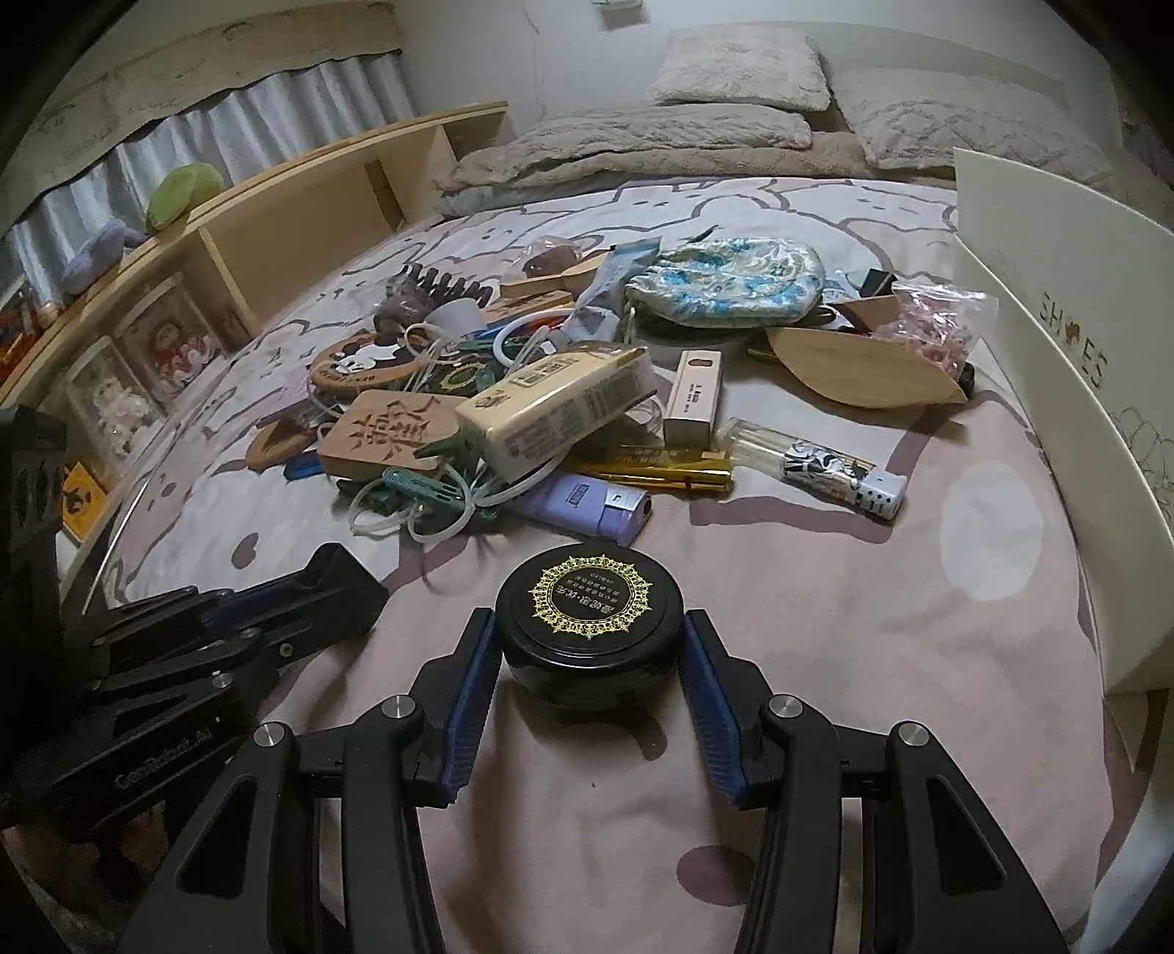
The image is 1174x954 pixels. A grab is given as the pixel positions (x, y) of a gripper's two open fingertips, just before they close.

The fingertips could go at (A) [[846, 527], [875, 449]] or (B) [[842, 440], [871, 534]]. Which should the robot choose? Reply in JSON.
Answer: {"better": "A", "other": "slips"}

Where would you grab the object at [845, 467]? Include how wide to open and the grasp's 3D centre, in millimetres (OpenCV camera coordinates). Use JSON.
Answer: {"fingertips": [[759, 440], [933, 515]], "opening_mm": 74, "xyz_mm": [92, -11, 146]}

